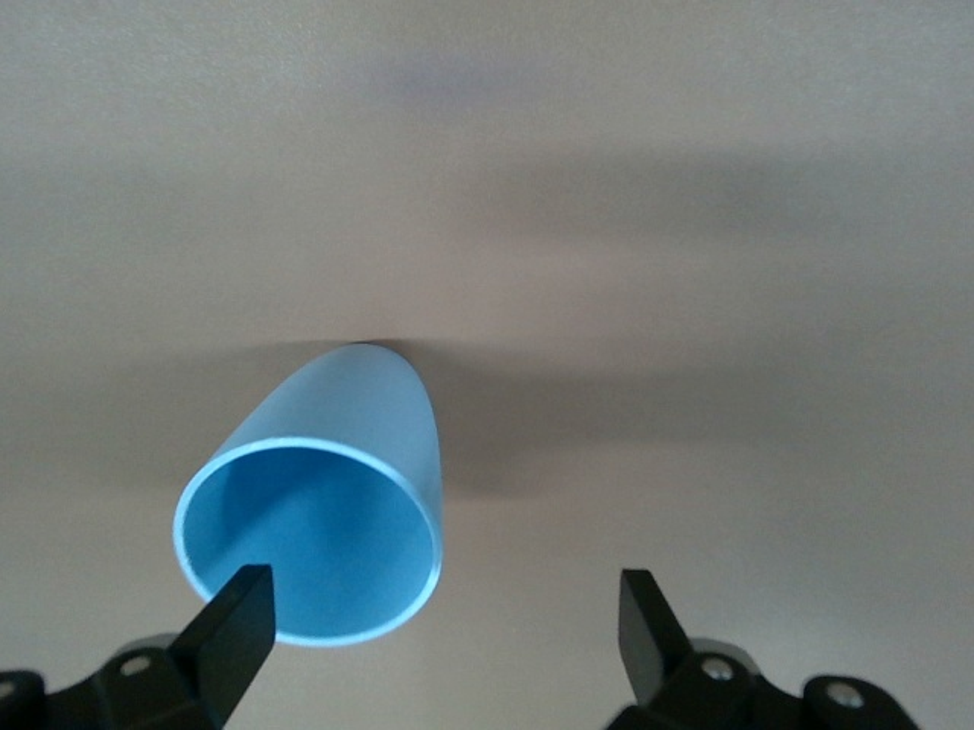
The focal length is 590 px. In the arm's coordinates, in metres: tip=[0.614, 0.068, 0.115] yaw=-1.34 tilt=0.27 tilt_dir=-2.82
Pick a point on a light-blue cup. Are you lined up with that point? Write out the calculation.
Light-blue cup: at (323, 490)
Going straight down, the gripper lands at: (457, 404)
Error right in the picture ≈ -0.055 m
Error up in the picture ≈ -0.021 m
Picture right, in the arm's axes = (cos(yaw), sin(yaw)) = (cos(-1.34), sin(-1.34)) = (0.229, -0.973)
Picture up, in the arm's axes = (-sin(yaw), cos(yaw)) = (0.973, 0.229)
Move = error right · picture right + error up · picture up = -0.055 · (0.229, -0.973) + (-0.021) · (0.973, 0.229) = (-0.033, 0.049) m
Target = tip + move = (0.614, 0.068) + (-0.033, 0.049) = (0.581, 0.117) m
Distance to move = √((-0.033)² + 0.049²) = 0.059 m
Lined up (within 0.02 m)? 0.059 ≥ 0.02, so no
